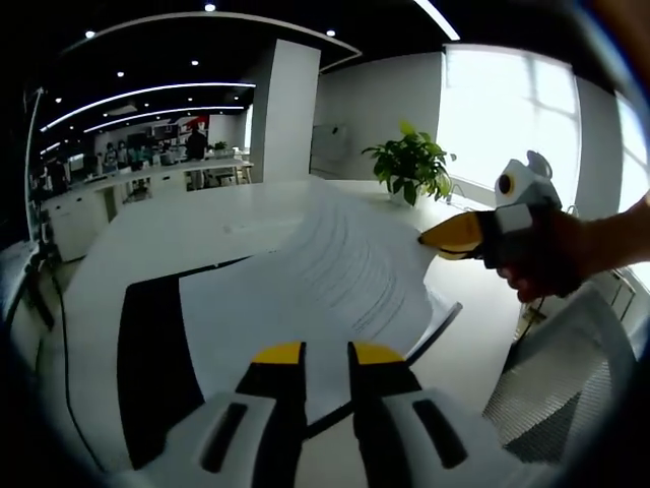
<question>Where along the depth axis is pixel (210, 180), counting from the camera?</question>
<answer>Roughly 12.0 ft.</answer>
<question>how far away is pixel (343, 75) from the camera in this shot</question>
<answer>Roughly 9.5 ft.</answer>
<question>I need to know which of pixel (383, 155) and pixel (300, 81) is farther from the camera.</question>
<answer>Pixel (300, 81).</answer>
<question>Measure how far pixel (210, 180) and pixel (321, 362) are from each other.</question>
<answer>Roughly 14.4 ft.</answer>
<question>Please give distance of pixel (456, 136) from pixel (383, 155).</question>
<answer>Roughly 5.9 ft.</answer>
